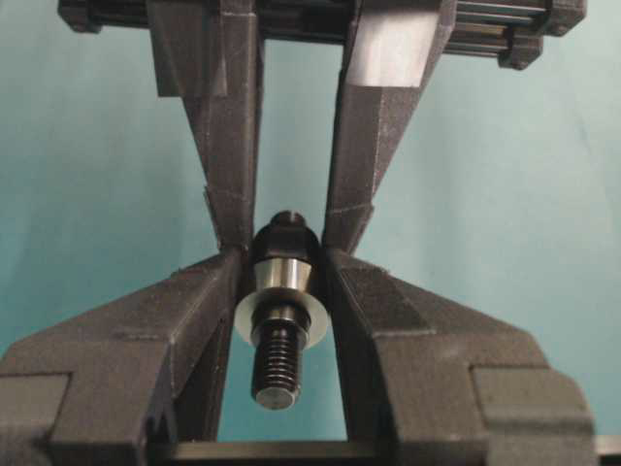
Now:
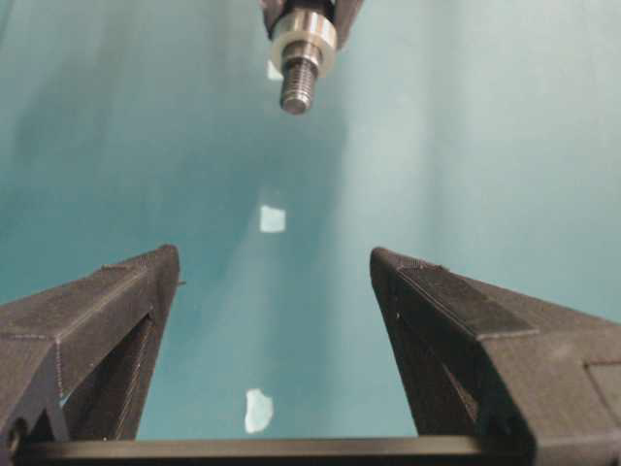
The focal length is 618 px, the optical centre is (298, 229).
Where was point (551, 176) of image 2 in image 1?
[618, 396]
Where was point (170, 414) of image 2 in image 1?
out of view
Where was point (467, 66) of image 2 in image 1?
[491, 248]
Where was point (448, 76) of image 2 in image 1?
[470, 262]
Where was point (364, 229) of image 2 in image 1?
out of view
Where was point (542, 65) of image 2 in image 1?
[584, 242]
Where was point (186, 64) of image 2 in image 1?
[130, 261]
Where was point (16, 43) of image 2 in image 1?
out of view
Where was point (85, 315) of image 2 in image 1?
on the gripper
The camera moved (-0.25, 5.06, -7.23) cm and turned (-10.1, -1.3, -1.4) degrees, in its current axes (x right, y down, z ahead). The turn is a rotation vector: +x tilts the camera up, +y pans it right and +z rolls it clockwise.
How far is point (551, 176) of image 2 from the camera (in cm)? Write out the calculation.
Match in image 1: (618, 396)
Lens distortion: small
With the camera's turn undone = (618, 396) rotated by (10.1, 1.3, 1.4) degrees = (623, 292)
Shift in y = 292 - 176 = 116 px
Pixels from centre = 292 - 229 = 63 px
Depth = (focal length · move down - pixels from centre · move ahead) / shift = (618 · 5.06 - 63 · (-7.23)) / 116 = (3127.08 - (-455.49)) / 116 = 3582.57 / 116 = 30.9 cm
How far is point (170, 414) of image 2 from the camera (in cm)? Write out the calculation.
Match in image 1: out of view, so can't triangulate
Depth by eye ≈ 24.3 cm
